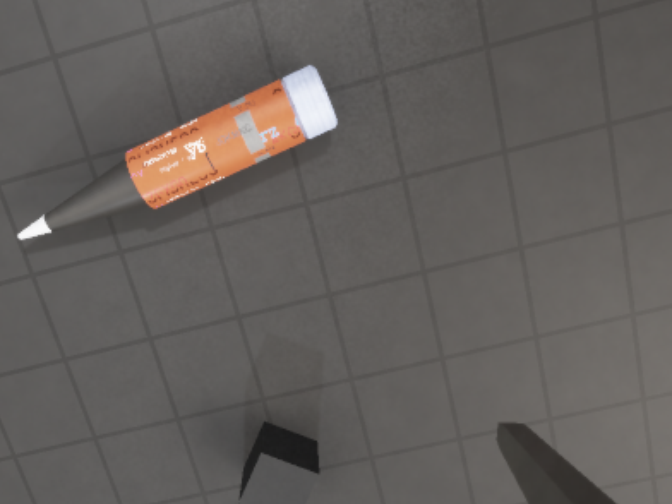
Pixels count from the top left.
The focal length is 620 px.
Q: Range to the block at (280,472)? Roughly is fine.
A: around 20 cm
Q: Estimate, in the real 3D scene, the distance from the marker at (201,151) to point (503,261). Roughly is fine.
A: around 10 cm
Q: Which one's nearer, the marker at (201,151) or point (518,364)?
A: the marker at (201,151)
